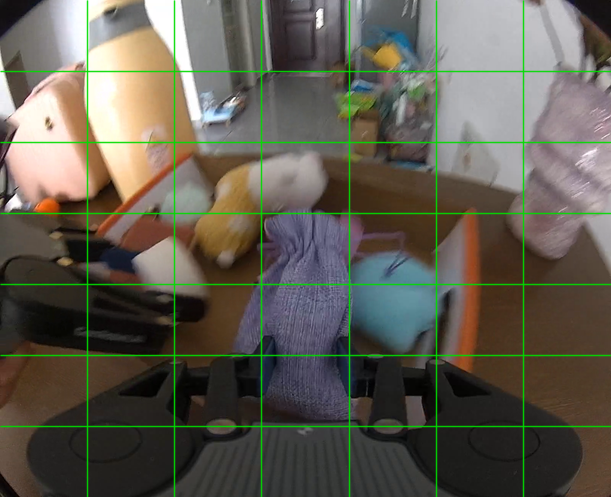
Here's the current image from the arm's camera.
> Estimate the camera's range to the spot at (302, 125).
91.4 inches
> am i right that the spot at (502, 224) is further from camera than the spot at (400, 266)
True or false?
True
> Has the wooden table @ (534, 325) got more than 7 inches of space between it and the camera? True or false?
True
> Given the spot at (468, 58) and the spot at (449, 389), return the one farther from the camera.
The spot at (468, 58)
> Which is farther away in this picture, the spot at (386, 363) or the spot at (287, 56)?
The spot at (287, 56)
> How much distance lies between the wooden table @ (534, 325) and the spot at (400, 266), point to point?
6.9 inches
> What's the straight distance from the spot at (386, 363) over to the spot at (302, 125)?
102.9 inches
